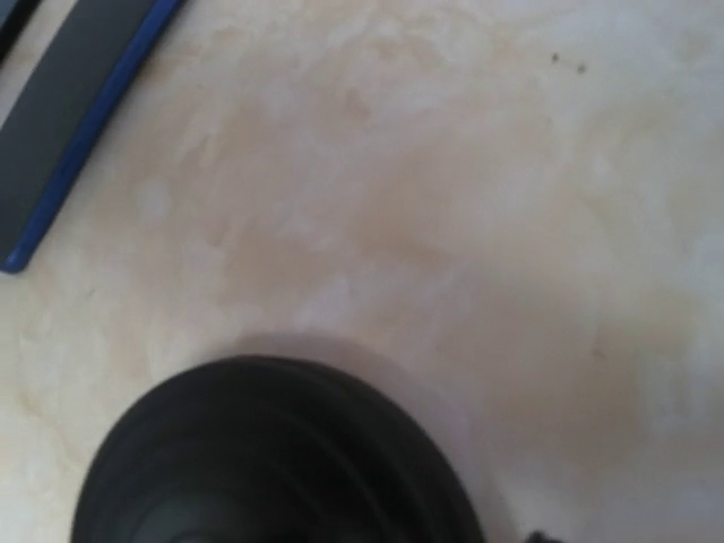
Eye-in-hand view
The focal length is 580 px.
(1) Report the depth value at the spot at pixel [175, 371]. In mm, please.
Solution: 155 mm
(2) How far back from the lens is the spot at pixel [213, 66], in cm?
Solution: 19 cm
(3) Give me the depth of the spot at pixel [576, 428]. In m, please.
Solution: 0.11 m
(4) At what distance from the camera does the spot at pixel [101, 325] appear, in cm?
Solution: 17 cm
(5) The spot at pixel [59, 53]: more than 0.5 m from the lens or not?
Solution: no
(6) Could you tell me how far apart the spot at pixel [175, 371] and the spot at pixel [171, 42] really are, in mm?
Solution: 124 mm
